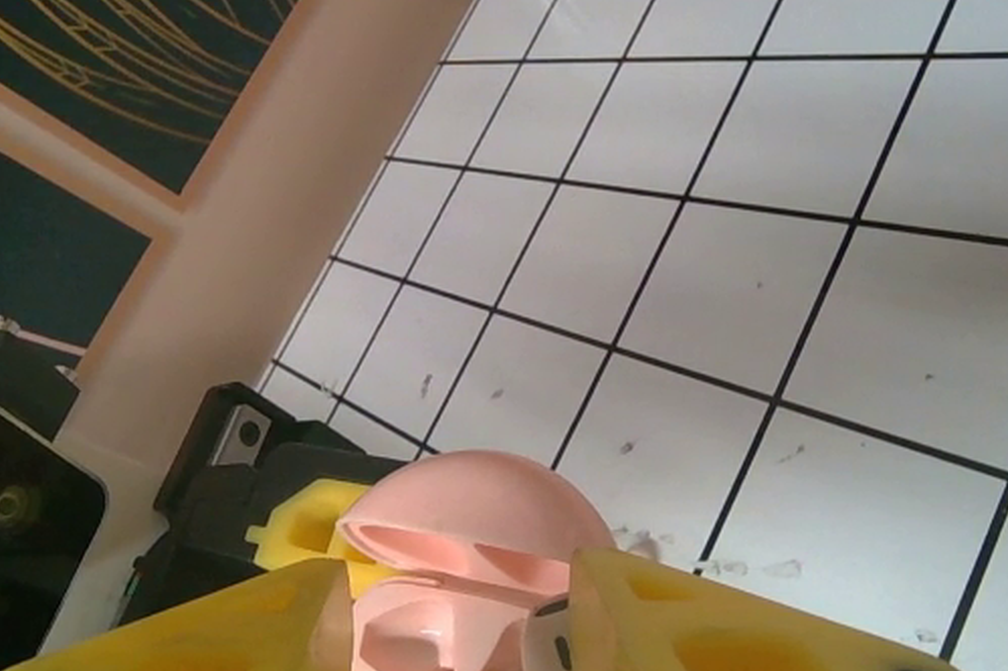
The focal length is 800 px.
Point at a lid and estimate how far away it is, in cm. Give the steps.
Pixel: (483, 516)
Edge pixels: (363, 496), (610, 539)
Size in pixels = sqrt((610 - 363)^2 + (539 - 496)^2) = 251 px
True size ≈ 3.9 cm
Depth = focal length * true size / size in pixels = 800 * 3.9 / 251 = 12.4 cm
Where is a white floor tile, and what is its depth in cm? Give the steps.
Pixel: (738, 273)
Edge pixels: (696, 369), (764, 215)
Size in pixels = sqrt((764 - 696)^2 + (369 - 215)^2) = 168 px
True size ≈ 9.3 cm
Depth = focal length * true size / size in pixels = 800 * 9.3 / 168 = 44.3 cm
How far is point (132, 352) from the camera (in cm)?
67.4
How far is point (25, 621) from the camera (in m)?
0.146
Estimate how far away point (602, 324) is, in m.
0.470
